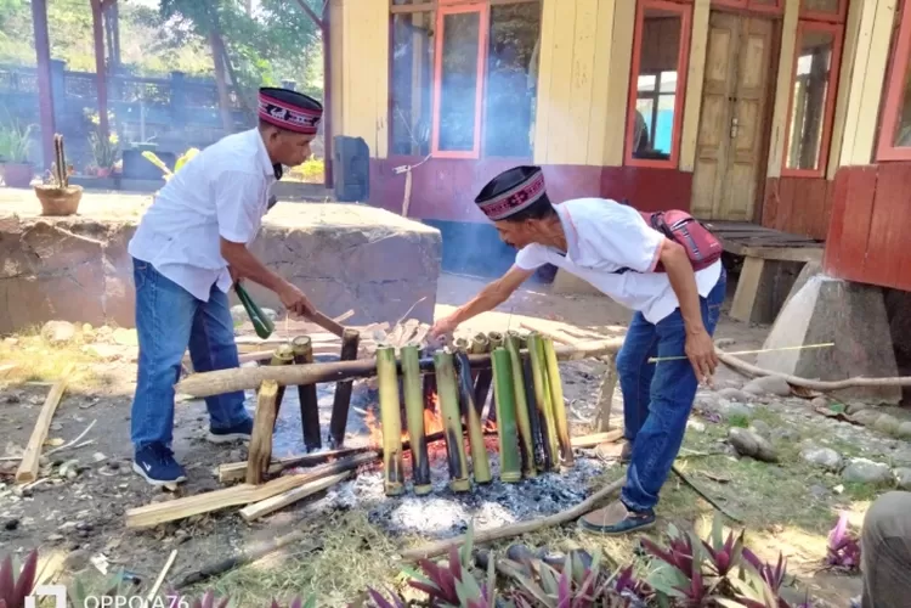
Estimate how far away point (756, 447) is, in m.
3.97
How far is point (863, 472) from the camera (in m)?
3.72
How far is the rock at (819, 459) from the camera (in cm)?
394.7
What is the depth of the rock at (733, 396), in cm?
509.8
